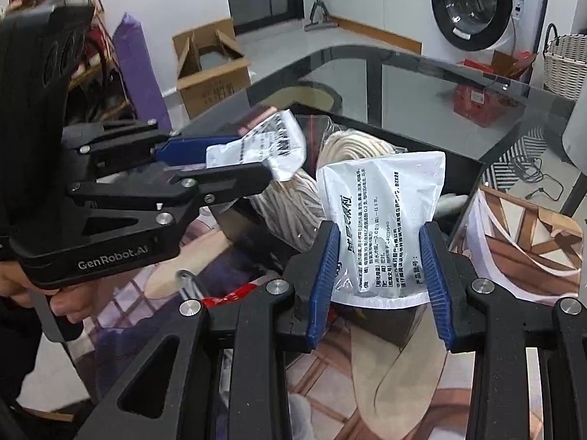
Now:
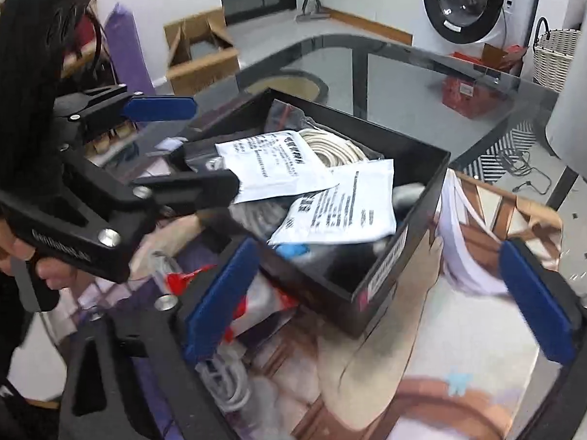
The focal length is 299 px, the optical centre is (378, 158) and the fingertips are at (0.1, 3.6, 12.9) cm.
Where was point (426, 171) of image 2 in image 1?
[460, 181]
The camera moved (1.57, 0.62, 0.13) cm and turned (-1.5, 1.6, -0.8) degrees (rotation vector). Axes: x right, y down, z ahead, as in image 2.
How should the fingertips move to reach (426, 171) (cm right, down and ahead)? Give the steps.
In image 1: (460, 181)
Lens distortion: too large to triangulate
Depth by eye ≈ 21.3 cm
Right of the camera = (x − centre x) × depth / focal length = (426 − 378) × 21.3 / 299 = 3.4 cm
Down from the camera = (y − centre y) × depth / focal length = (171 − 158) × 21.3 / 299 = 0.9 cm
Offset = (right, down, depth) − fingertips = (3.4, 0.9, 21.3) − (0.1, 3.6, 12.9) = (3.3, -2.7, 8.4) cm
If I closed now, would that point be between the fingertips? no
